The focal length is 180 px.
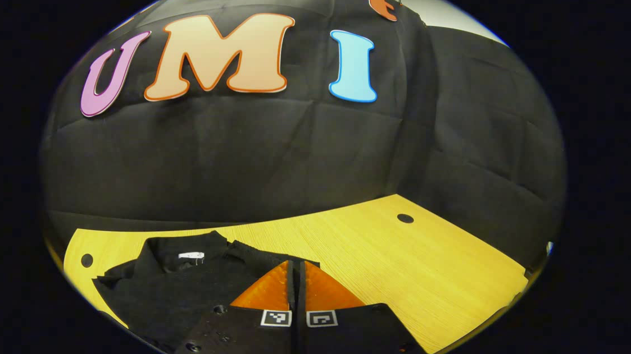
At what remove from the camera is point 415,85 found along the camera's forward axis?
502 millimetres

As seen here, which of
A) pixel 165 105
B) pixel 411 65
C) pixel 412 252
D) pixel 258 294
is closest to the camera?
pixel 258 294

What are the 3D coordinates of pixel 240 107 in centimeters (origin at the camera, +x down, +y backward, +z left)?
(-18.1, -35.3, 16.7)

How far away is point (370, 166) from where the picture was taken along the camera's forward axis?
1.860 ft

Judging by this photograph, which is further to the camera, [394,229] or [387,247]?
[394,229]

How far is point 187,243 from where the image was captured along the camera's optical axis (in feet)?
0.915

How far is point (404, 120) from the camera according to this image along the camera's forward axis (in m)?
0.559

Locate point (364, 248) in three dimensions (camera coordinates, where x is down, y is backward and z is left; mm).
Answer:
(198, -392, -124)

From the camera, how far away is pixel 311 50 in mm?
343

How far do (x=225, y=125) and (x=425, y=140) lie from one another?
0.642 m

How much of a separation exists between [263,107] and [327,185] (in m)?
0.292

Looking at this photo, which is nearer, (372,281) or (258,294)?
(258,294)

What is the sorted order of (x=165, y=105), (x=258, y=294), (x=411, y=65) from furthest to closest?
(x=411, y=65)
(x=165, y=105)
(x=258, y=294)

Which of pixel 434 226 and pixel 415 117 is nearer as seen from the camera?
pixel 434 226

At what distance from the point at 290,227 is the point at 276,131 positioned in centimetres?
28.3

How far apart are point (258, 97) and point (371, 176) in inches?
17.60

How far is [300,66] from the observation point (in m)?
0.356

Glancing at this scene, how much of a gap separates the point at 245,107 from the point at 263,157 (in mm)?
146

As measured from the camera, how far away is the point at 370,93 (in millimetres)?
442

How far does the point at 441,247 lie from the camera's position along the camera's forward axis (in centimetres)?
37.7

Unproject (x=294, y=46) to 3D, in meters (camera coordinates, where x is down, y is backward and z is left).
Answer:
(-0.361, -0.317, 0.042)

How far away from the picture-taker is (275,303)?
0.072 metres

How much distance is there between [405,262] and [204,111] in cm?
61.0
